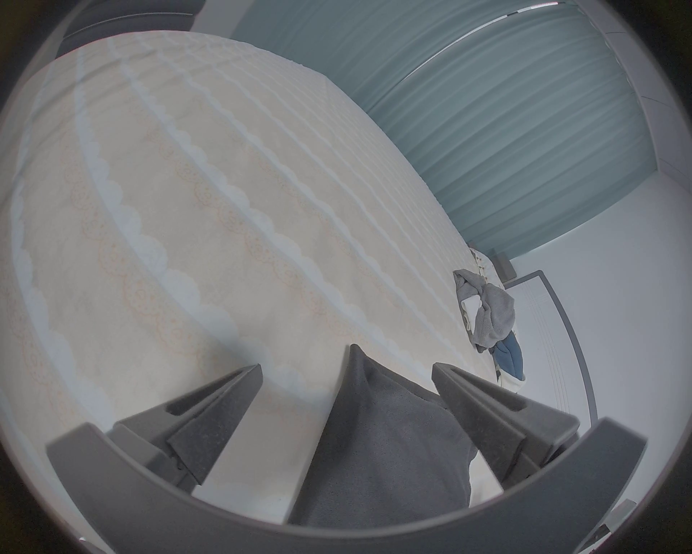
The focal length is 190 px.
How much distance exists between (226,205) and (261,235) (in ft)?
0.12

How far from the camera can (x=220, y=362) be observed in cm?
8.5

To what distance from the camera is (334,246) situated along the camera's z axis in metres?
0.19

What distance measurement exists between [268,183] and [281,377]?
6.47 inches

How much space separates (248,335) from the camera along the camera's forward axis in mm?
101

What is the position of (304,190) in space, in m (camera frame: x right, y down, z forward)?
(-0.044, -0.093, 0.190)

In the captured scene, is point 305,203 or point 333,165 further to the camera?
point 333,165

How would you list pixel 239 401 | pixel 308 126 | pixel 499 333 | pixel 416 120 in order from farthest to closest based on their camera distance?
1. pixel 416 120
2. pixel 499 333
3. pixel 308 126
4. pixel 239 401

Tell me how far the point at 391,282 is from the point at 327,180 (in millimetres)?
158

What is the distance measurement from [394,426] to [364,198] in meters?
0.29

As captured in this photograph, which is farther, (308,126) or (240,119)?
(308,126)

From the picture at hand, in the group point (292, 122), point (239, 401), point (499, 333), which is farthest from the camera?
point (499, 333)

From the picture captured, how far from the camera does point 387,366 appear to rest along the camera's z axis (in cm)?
17.0

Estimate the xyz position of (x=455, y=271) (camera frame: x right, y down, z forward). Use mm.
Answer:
(327, -16, 504)

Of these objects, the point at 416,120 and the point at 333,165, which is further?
the point at 416,120

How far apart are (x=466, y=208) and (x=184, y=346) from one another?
65.76 inches

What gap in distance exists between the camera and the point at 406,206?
1.450 feet

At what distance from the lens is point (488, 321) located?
366 mm

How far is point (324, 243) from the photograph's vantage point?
0.18 metres

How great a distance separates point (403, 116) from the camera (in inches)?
39.43

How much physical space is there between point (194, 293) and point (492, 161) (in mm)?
1640

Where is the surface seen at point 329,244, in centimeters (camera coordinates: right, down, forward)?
(-1.5, -3.2, 18.3)

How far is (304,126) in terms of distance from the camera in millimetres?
260
